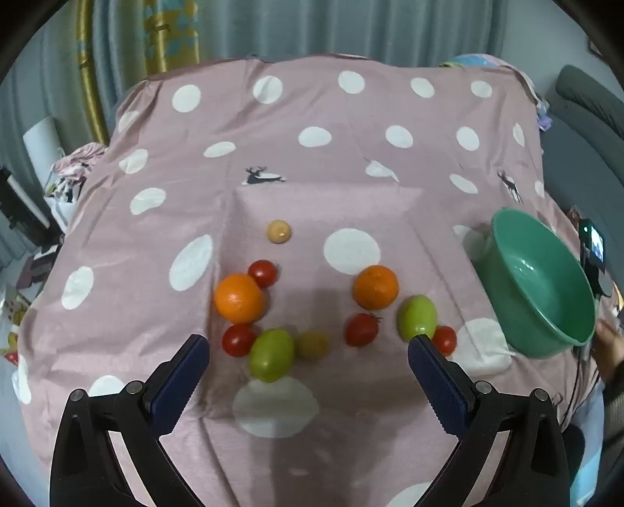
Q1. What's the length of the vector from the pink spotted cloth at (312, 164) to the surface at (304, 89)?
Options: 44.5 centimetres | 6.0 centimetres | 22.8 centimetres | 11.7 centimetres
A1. 22.8 centimetres

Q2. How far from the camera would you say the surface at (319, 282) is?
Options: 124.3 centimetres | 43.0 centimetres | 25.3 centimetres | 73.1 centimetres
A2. 25.3 centimetres

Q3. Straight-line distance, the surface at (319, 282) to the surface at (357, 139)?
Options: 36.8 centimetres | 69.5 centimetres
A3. 36.8 centimetres

